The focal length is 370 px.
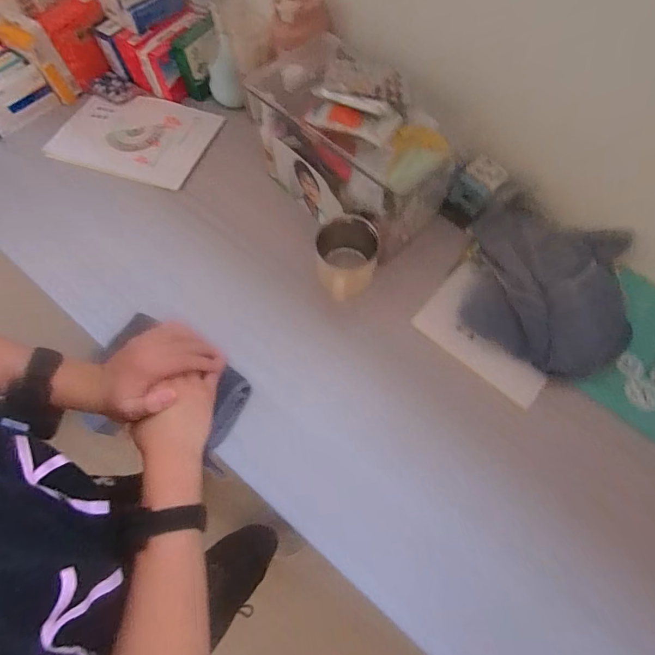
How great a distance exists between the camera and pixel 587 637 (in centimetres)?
36.9

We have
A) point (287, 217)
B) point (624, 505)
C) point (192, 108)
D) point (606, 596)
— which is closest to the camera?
point (606, 596)

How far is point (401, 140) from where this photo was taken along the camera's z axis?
44.6cm

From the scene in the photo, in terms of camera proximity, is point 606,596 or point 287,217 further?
point 287,217

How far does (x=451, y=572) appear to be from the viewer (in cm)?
39.2

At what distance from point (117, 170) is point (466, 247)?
561mm

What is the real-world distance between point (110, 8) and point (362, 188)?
54.7 cm

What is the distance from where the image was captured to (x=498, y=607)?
0.378 meters

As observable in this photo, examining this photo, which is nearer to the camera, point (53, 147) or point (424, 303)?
point (424, 303)

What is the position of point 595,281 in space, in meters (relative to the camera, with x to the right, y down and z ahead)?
(0.348, -0.060, 0.486)

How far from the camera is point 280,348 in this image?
0.509 meters

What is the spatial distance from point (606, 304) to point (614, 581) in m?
0.307

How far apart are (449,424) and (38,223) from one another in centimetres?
67.7

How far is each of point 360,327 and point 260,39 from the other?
433 millimetres

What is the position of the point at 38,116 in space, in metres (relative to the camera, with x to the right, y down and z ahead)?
(-0.500, -0.366, 0.649)

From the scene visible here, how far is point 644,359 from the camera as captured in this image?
1.544ft

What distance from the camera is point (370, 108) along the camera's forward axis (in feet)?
1.388

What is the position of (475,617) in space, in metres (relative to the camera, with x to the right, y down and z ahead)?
(0.148, 0.288, 0.372)

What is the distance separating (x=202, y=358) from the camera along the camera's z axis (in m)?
0.442

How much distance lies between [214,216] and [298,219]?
0.437ft

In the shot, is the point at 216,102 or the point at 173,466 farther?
the point at 216,102

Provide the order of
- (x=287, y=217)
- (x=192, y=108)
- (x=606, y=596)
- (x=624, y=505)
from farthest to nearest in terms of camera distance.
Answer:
(x=192, y=108) → (x=287, y=217) → (x=624, y=505) → (x=606, y=596)

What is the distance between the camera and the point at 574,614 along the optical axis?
1.237ft
